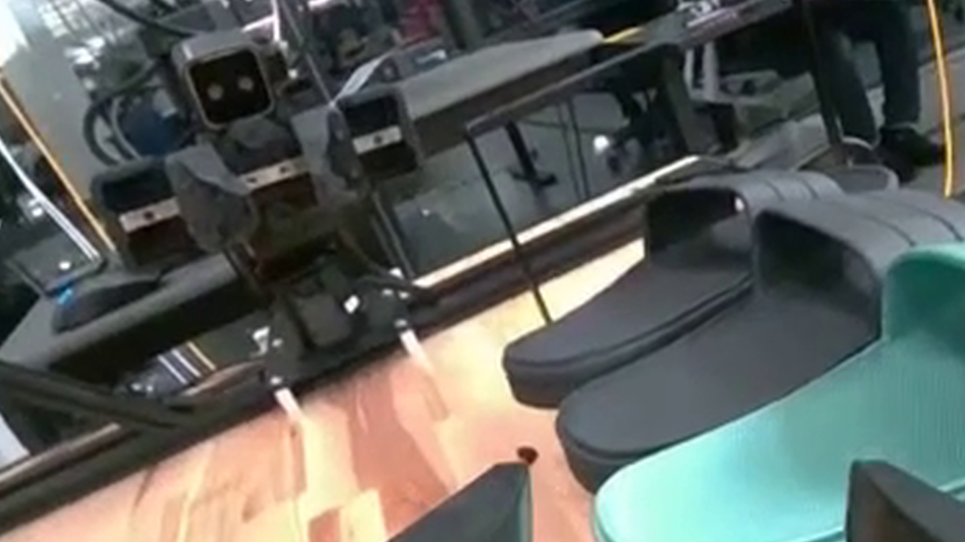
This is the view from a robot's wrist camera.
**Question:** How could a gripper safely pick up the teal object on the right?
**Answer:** Pinch its edge gently

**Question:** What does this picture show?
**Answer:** Black and teal slide sandals sit on a wood-patterned tabletop, with dark robotic equipment behind them and gripper tips at the bottom edge.

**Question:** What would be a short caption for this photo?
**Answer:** Slide sandals on a robot's worktable

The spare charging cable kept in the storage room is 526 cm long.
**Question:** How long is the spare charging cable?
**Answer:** The spare charging cable is 526 cm long.

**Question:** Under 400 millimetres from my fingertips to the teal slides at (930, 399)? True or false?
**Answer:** true

